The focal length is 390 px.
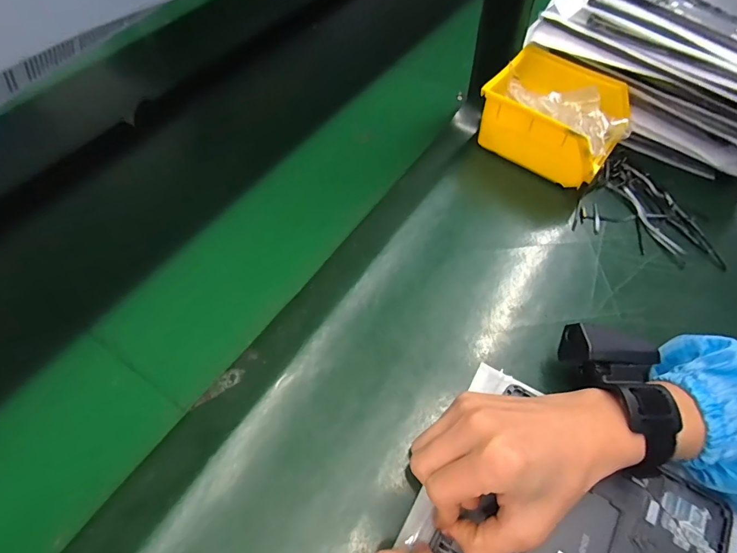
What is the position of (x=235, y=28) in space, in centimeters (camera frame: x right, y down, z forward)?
(-30.5, -57.0, 95.3)

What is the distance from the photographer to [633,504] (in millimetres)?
263

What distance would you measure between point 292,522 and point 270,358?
121 millimetres

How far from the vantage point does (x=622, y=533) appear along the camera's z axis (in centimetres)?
25.5

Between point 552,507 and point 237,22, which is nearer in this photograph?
point 552,507

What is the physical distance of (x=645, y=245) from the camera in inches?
15.26

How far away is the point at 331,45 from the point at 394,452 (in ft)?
2.026

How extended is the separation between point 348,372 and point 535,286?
0.191 metres

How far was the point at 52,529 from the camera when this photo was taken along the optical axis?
11.33 inches

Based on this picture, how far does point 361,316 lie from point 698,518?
0.938 ft

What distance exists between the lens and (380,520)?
27.0 cm

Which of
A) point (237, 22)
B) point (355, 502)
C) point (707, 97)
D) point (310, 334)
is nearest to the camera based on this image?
point (355, 502)

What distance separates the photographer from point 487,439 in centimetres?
22.2

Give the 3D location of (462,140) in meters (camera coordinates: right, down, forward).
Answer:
(0.112, -0.159, 0.465)

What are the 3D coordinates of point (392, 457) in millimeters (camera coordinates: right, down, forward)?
(18, 137, 291)

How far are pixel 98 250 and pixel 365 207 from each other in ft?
1.033

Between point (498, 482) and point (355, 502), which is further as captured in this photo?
point (355, 502)

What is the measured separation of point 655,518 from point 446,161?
370mm

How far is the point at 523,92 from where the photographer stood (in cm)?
42.2

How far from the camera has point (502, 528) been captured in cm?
22.9

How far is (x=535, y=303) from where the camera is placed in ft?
1.170

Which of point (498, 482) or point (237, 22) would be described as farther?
point (237, 22)

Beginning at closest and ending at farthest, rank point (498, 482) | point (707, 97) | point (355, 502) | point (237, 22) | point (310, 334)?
point (498, 482)
point (355, 502)
point (310, 334)
point (707, 97)
point (237, 22)
